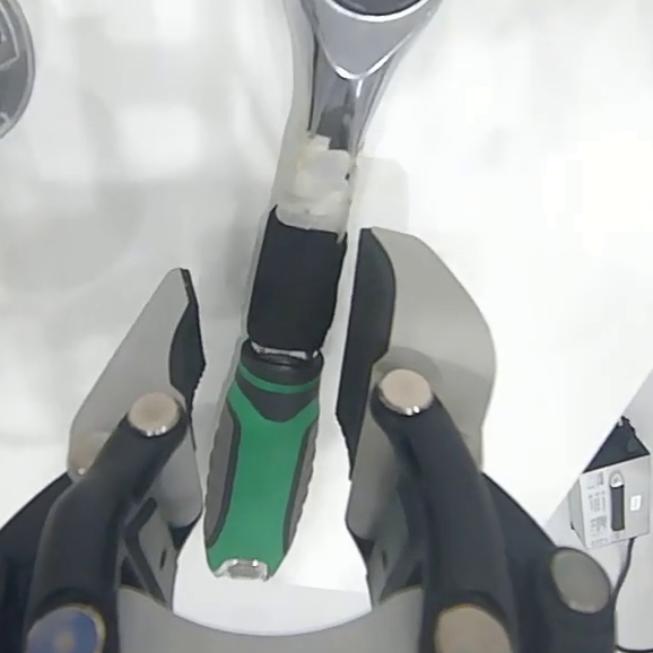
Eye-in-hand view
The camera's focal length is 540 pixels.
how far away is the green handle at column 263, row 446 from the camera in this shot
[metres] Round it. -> Roughly 0.14 m.
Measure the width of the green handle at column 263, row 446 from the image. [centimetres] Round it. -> Roughly 3 cm.
